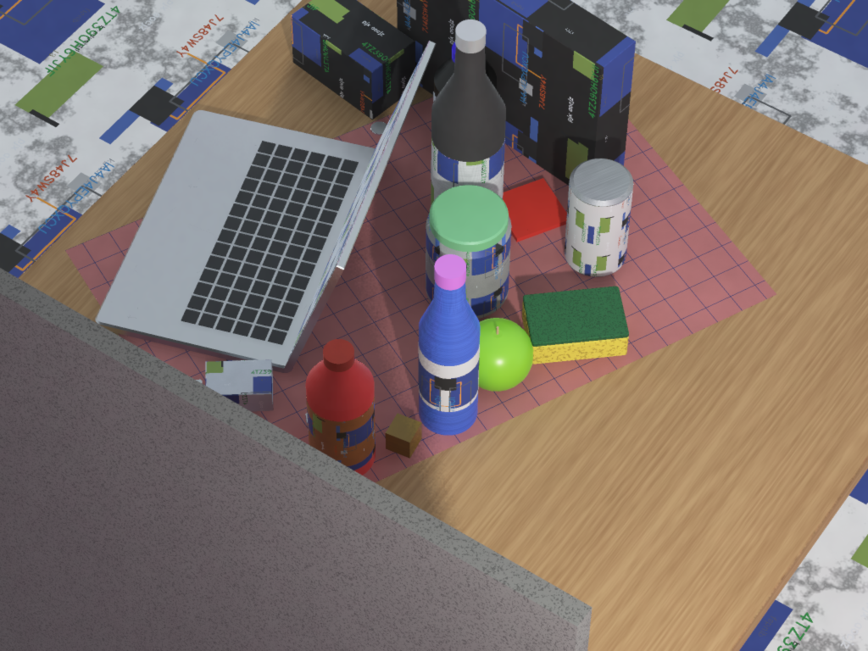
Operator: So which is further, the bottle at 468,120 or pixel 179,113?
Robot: Pixel 179,113.
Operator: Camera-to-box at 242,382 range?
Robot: 8.4 feet.
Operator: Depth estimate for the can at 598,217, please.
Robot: 8.5 feet.
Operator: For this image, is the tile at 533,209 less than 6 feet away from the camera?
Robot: No.
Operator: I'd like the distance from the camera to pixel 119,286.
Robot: 8.7 feet.
